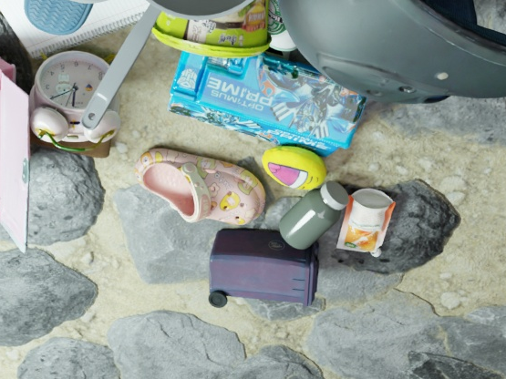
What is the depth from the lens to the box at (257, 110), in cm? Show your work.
Opposite edges: (176, 69), (358, 125)
Real size across the line of sight ≈ 25.0 cm
Size in pixels = sqrt((358 - 176)^2 + (125 - 69)^2) = 190 px
Focal length ≈ 840 px
Depth = focal length * real size / size in pixels = 840 * 25.0 / 190 = 110.5 cm
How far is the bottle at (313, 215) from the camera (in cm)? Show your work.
Opposite edges: (285, 242), (343, 186)
Real size across the line of sight ≈ 11.7 cm
Size in pixels = sqrt((343 - 285)^2 + (242 - 186)^2) = 81 px
Depth = focal length * real size / size in pixels = 840 * 11.7 / 81 = 121.3 cm
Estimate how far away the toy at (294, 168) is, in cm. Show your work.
Opposite edges: (261, 159), (326, 175)
Real size across the line of sight ≈ 9.4 cm
Size in pixels = sqrt((326 - 261)^2 + (175 - 159)^2) = 67 px
Depth = focal length * real size / size in pixels = 840 * 9.4 / 67 = 117.9 cm
